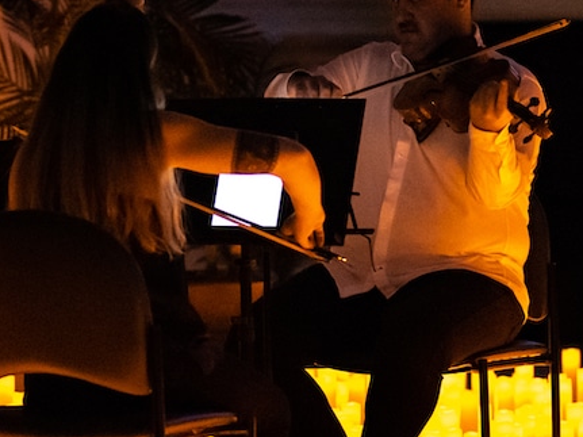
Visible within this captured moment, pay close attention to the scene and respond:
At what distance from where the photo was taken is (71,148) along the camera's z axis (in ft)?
28.1

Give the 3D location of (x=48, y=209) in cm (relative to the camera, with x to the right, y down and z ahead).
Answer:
(-45, -2, 856)

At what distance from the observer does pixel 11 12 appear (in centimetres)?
1545

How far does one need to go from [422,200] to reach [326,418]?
20.7 inches

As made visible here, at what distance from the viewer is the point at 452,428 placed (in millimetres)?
12023

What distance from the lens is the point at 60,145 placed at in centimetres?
860

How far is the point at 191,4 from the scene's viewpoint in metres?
16.3

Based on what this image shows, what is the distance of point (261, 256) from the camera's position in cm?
1120

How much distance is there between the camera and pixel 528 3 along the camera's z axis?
1970cm

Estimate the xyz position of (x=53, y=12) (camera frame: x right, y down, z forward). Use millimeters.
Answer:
(-796, -688, 15599)

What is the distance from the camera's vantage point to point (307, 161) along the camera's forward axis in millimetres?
8991

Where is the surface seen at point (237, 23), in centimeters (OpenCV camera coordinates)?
(-20, -72, 1714)

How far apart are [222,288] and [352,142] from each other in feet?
22.7

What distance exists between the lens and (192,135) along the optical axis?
28.5ft

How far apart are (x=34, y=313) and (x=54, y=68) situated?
2.06ft

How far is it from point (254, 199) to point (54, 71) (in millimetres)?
876
